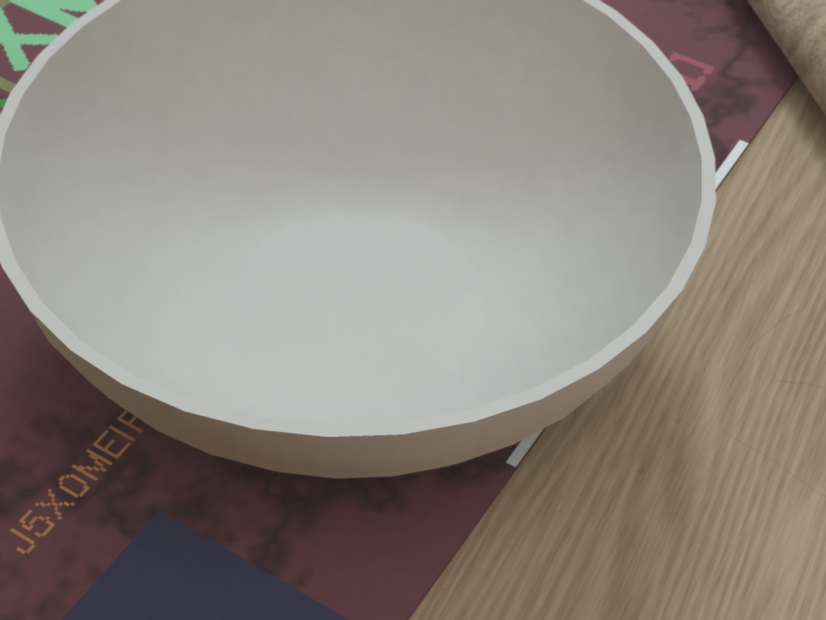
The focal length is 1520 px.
Who's farther from the camera here, the bowl seen at (352, 218) or the spot at pixel (741, 511)? Answer: the bowl seen at (352, 218)
Depth estimate for the spot at pixel (106, 323), please. In m, please. Round it. Answer: approximately 0.35 m
does the spot at pixel (160, 538) sit further than 0.5 m away from the lens
(Y/N) Answer: N
How much distance separates the camera from the spot at pixel (164, 205) (m)? Round it. Answer: approximately 0.39 m
What's the depth to the spot at pixel (289, 413) (m)? Round it. Answer: approximately 0.35 m
